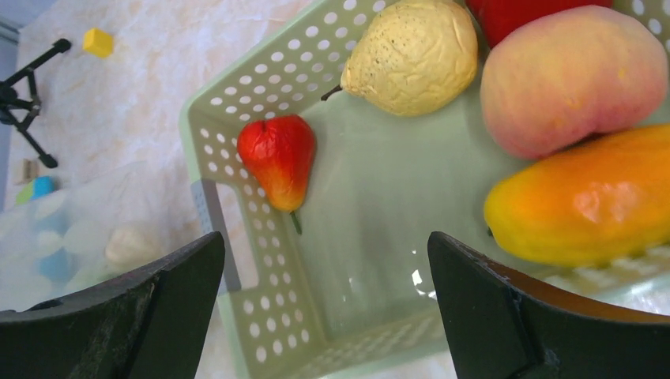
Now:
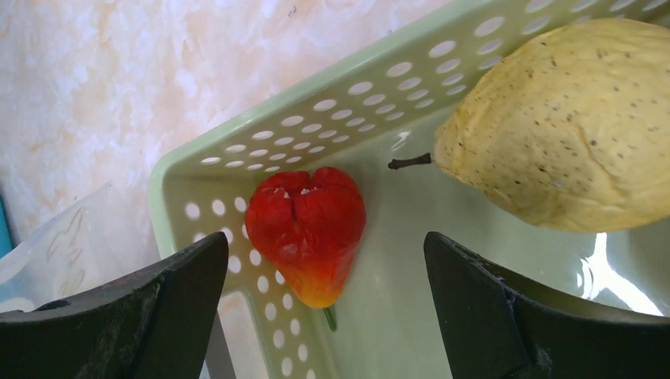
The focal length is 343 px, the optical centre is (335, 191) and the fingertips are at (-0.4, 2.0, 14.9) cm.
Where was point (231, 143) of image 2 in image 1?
[227, 85]
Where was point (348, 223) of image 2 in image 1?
[298, 136]
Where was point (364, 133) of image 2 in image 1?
[312, 95]
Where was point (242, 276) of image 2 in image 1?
[234, 179]
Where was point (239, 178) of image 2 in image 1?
[235, 126]
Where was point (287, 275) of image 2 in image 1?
[262, 176]
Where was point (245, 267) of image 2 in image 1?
[236, 175]
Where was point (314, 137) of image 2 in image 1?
[278, 90]
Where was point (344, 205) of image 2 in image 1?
[296, 125]
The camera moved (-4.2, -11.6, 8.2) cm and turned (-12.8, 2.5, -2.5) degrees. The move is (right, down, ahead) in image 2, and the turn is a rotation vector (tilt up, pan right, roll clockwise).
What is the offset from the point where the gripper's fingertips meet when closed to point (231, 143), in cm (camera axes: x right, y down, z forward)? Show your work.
In image 1: (227, 85)
Lens distortion: small
Without the rotation = (227, 85) rotated by (12.8, -2.5, 2.5) degrees = (205, -15)
Shift in y = -15 - 143 = -158 px
Pixels from centre = -15 - 191 = -206 px
Depth = (focal length * move down - pixels from centre * move ahead) / shift = (343 * (-11.6) - (-206) * 8.2) / (-158) = (-3978.8 - (-1689.2)) / (-158) = -2289.6 / (-158) = 14.5 cm
Right of the camera = (x - centre x) * depth / focal length = (231 - 335) * 14.5 / 343 = -4.4 cm
Down from the camera = (y - centre y) * depth / focal length = (143 - 191) * 14.5 / 343 = -2.0 cm
From the fingertips = (right, down, depth) - fingertips = (-4.4, -2.0, 14.5) - (-0.4, 2.0, 14.9) = (-4.0, -4.0, -0.4) cm
Between the fingers? no
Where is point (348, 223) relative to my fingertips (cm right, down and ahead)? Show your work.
In image 1: (298, 136)
Lens distortion: small
Without the rotation = (298, 136) rotated by (12.8, -2.5, 2.5) degrees = (284, 50)
Shift in y = 50 - 223 = -173 px
Pixels from centre = 50 - 191 = -141 px
Depth = (focal length * move down - pixels from centre * move ahead) / shift = (343 * (-11.6) - (-141) * 8.2) / (-173) = (-3978.8 - (-1156.2)) / (-173) = -2822.6 / (-173) = 16.3 cm
Right of the camera = (x - centre x) * depth / focal length = (348 - 335) * 16.3 / 343 = 0.6 cm
Down from the camera = (y - centre y) * depth / focal length = (223 - 191) * 16.3 / 343 = 1.5 cm
From the fingertips = (right, down, depth) - fingertips = (0.6, 1.5, 16.3) - (-0.4, 2.0, 14.9) = (1.0, -0.5, 1.4) cm
Between the fingers? maybe
